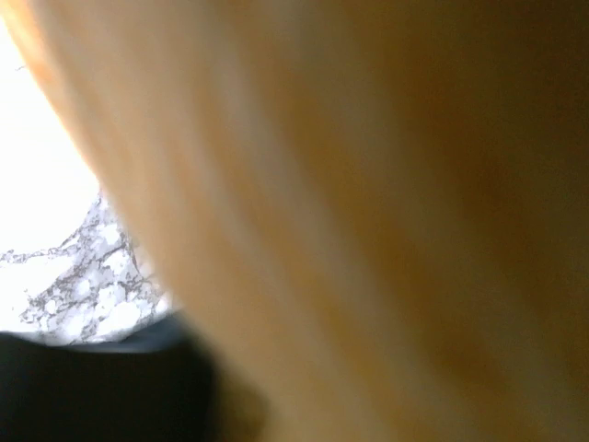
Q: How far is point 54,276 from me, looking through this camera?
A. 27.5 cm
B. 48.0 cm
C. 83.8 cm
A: A
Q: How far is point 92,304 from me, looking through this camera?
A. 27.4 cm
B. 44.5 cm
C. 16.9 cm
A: A
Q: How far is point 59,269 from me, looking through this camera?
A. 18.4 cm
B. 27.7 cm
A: B
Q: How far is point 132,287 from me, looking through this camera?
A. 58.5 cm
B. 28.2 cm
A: B
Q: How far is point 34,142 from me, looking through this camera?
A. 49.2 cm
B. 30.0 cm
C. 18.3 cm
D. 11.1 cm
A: B
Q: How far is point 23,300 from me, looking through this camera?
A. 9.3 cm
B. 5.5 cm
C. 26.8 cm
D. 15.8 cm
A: C
